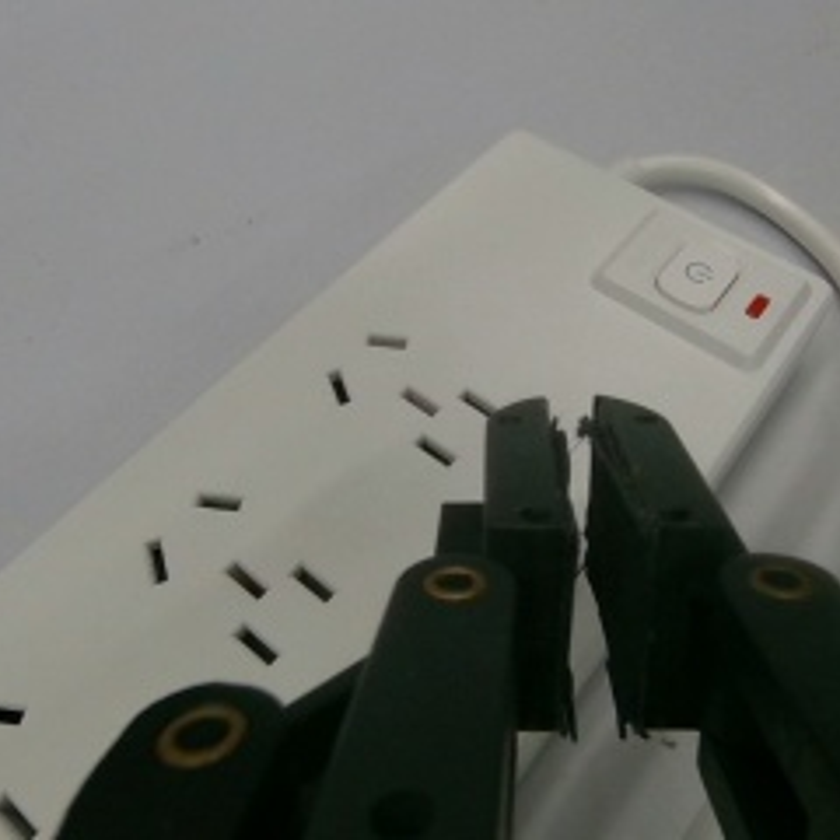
- If this photo were printed as a transparency, would the power button at pixel [698, 274] appear on the left or right when viewed face-down?
= left
- To approach the white power strip at pixel [544, 288] from the side facing the power button at pixel [698, 274], do I come in from the right or left, in the camera view?
= right
